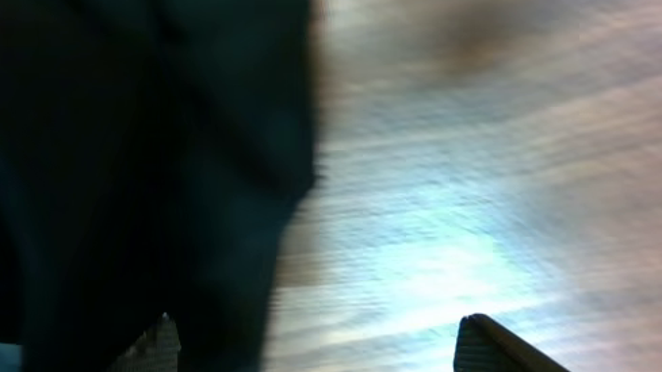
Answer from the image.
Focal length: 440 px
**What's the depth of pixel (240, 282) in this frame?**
Around 0.182 metres.

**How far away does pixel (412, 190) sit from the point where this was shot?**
Around 0.156 metres.

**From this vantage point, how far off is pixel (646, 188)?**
Around 0.143 metres.

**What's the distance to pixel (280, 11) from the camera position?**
Around 0.134 metres.

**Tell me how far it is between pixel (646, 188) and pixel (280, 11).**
Around 0.129 metres.

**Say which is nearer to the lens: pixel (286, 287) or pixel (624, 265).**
Pixel (624, 265).

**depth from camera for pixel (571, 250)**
Around 0.157 metres.

